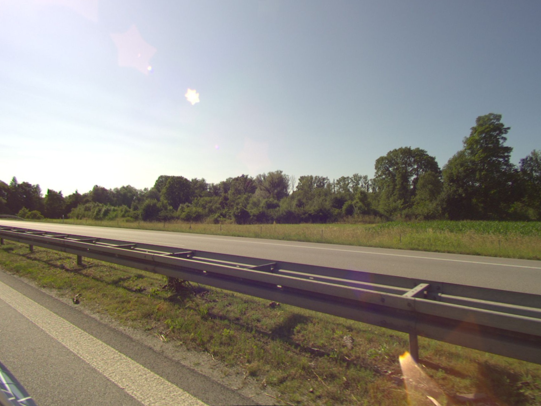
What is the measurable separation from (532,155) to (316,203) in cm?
3673

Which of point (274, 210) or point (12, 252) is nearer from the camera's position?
point (12, 252)

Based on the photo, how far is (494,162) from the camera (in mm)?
49223

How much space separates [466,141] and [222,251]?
53.7 meters

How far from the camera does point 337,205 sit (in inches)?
2402

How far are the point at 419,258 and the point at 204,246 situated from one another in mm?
8525

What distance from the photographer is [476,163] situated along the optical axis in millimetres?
50527

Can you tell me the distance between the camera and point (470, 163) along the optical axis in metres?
51.3

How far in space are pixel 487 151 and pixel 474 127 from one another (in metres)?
5.97

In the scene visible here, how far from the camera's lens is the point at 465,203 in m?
51.2

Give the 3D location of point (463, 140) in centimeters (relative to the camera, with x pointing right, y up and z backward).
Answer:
(3053, 967, -5401)

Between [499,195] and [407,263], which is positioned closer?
[407,263]

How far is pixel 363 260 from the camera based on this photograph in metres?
10.8

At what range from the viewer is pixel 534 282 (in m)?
7.44

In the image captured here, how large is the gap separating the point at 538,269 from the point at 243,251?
29.4ft

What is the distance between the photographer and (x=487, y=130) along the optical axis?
49524 millimetres

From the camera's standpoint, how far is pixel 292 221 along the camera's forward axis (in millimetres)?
59874

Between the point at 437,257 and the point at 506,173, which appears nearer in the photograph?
the point at 437,257

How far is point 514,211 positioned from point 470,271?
52556 mm

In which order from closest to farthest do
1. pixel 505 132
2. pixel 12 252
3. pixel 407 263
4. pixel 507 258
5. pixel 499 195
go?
1. pixel 407 263
2. pixel 12 252
3. pixel 507 258
4. pixel 499 195
5. pixel 505 132

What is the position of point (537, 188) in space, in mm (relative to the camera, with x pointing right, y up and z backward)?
(36717, 1912, -47118)

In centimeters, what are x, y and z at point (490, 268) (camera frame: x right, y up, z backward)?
(605, -175, -944)

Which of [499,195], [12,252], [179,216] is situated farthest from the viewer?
[179,216]
